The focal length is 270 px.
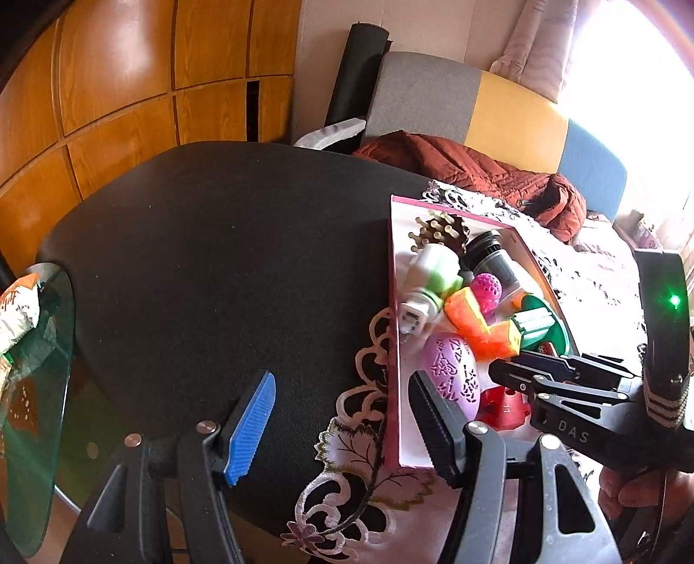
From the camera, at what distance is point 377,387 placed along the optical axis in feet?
0.587

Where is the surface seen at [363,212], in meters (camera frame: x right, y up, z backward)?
(0.028, 0.118, -0.333)

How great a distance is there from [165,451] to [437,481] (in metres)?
0.153

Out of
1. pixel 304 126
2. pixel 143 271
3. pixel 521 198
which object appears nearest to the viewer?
pixel 143 271

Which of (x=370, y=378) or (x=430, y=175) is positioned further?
(x=430, y=175)

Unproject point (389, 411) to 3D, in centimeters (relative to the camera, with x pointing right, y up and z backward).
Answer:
(3.0, -6.8, -15.6)

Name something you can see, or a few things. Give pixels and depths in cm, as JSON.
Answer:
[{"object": "black table", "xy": [208, 243], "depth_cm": 26.8}, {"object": "embroidered cloth", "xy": [347, 499], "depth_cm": 12.7}]

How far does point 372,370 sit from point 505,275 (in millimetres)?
155

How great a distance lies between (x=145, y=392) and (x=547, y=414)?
0.258 meters

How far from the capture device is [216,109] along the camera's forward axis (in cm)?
71.3

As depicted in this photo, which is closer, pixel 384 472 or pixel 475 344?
pixel 384 472

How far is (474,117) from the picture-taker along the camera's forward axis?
696 millimetres

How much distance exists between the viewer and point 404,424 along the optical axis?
0.523 ft

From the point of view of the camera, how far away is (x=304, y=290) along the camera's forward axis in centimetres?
23.4

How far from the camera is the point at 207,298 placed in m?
0.218

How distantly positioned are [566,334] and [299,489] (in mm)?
252

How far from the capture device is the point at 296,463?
0.140 meters

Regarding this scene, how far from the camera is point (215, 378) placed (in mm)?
172
